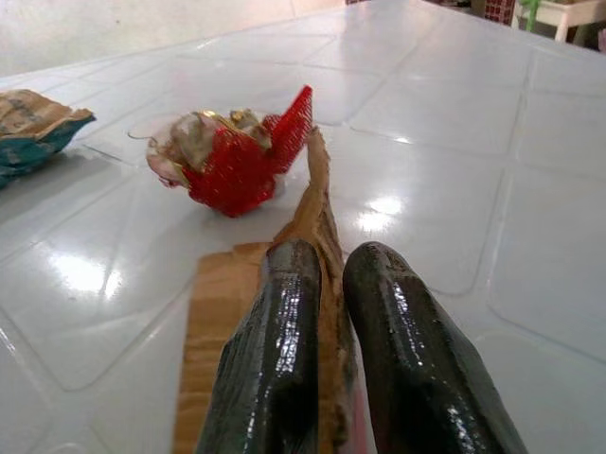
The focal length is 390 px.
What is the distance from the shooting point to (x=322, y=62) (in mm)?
418

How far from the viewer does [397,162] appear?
22.8cm

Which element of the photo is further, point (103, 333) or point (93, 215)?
point (93, 215)

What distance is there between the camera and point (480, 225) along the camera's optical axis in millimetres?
173

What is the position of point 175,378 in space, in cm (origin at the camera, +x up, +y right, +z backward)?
(-5.3, -4.5, -13.2)

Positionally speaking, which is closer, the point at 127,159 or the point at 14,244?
the point at 14,244

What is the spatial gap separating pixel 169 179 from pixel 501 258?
6.23 inches

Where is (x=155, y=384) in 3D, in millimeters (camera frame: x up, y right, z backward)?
(-55, -52, -132)

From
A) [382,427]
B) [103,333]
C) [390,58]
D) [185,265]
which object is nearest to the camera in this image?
[382,427]

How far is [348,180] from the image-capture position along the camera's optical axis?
8.61 inches

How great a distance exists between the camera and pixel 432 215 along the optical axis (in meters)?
0.184

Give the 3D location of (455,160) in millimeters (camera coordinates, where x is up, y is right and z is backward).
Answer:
(38, 86, -221)

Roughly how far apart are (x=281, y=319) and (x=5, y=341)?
0.506ft

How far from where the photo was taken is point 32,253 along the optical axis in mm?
208

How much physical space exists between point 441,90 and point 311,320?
0.948 ft

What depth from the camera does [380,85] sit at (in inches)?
13.22

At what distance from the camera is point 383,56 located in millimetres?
406

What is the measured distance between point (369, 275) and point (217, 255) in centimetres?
11.3

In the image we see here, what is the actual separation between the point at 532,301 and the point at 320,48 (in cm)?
41.6

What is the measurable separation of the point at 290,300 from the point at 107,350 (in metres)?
0.110

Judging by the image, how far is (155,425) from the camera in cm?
12.0

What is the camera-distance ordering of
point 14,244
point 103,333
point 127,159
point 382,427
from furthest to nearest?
point 127,159 → point 14,244 → point 103,333 → point 382,427

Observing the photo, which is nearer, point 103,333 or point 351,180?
point 103,333
